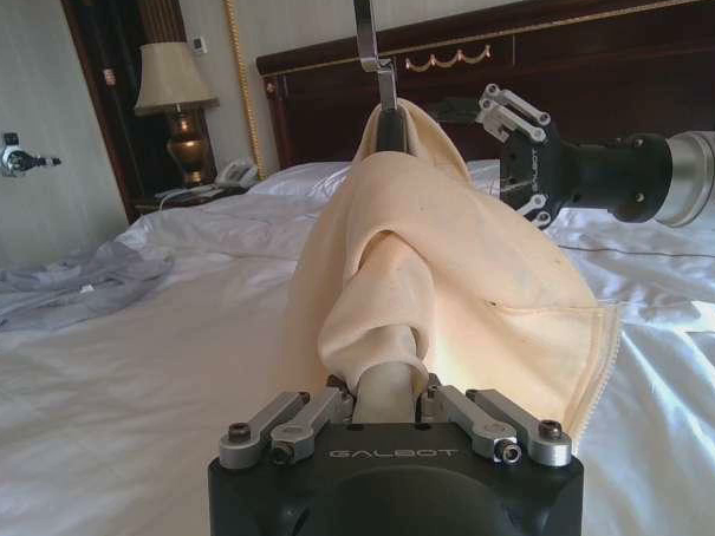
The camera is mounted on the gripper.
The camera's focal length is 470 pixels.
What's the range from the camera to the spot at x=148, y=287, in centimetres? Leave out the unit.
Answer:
108.3
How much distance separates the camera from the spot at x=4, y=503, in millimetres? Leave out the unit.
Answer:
487
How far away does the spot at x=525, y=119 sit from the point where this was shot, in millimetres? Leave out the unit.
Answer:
360
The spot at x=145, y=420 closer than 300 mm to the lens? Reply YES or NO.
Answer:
NO.
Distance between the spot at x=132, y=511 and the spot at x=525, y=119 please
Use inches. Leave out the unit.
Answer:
21.0
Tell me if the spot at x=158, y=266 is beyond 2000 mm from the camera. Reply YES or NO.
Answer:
NO.
